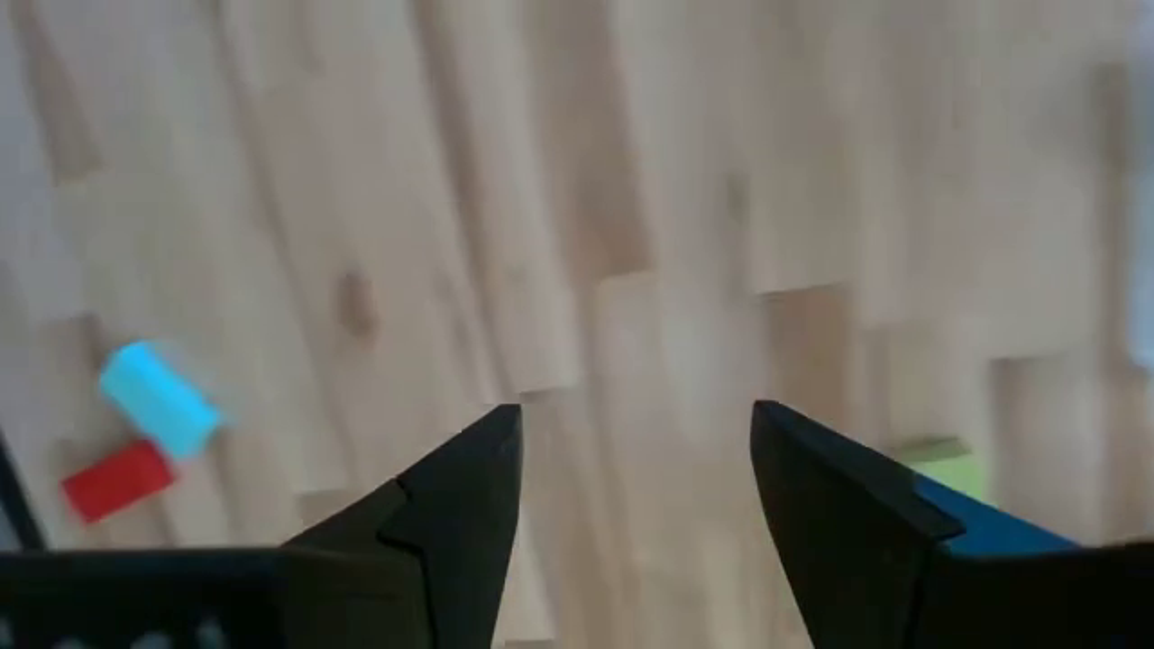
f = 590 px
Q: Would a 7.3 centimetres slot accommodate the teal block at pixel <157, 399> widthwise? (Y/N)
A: Y
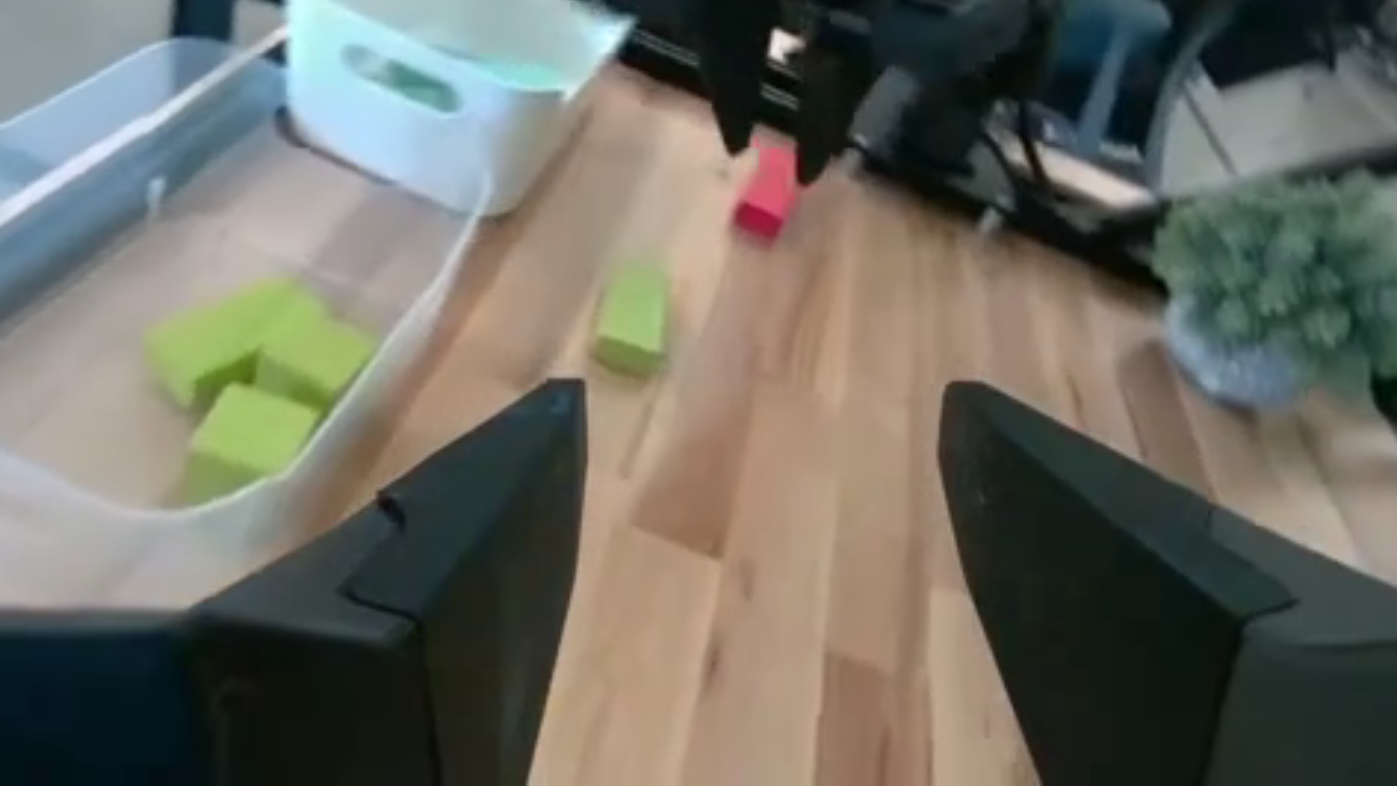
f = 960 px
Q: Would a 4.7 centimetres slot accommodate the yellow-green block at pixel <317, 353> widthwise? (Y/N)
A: Y
